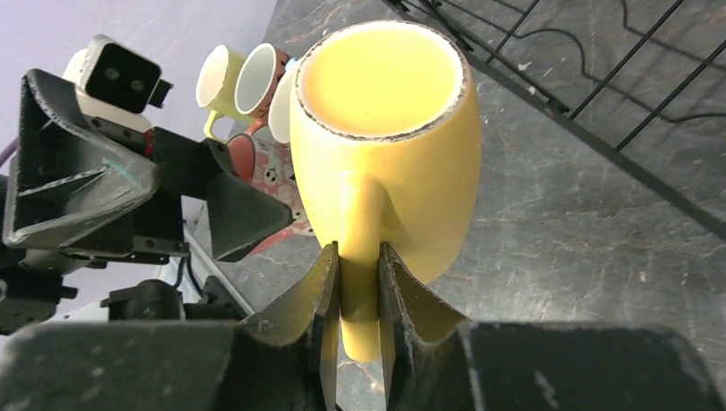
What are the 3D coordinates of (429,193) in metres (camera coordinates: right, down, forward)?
(0.022, -0.004, 0.126)

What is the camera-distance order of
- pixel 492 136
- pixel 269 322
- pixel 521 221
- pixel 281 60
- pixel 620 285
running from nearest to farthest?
pixel 269 322 → pixel 620 285 → pixel 521 221 → pixel 492 136 → pixel 281 60

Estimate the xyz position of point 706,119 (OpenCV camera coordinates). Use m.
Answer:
(0.202, -0.051, 0.228)

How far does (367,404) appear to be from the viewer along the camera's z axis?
0.36m

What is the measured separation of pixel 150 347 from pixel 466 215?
129 mm

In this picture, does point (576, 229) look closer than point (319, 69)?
No

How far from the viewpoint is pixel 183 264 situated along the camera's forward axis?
2.196 feet

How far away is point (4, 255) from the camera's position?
10.88 inches

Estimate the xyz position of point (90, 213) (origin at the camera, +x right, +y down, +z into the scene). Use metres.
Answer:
(-0.126, 0.004, 0.181)

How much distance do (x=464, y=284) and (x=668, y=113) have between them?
0.18 m

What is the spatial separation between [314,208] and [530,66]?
10.13 inches

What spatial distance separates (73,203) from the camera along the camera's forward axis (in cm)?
19.4

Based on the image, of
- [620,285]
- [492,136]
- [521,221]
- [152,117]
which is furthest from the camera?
[152,117]

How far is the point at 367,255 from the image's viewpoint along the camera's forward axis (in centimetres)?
12.4

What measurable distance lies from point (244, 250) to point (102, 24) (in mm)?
550

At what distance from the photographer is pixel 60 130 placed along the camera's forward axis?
210 millimetres

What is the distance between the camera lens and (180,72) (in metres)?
0.68

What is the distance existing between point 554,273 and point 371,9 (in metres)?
0.38

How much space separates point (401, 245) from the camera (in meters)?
0.14

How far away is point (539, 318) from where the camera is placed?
0.27 meters

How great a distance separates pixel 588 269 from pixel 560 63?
0.16 meters

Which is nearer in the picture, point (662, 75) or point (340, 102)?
point (340, 102)

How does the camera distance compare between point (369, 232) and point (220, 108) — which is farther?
point (220, 108)
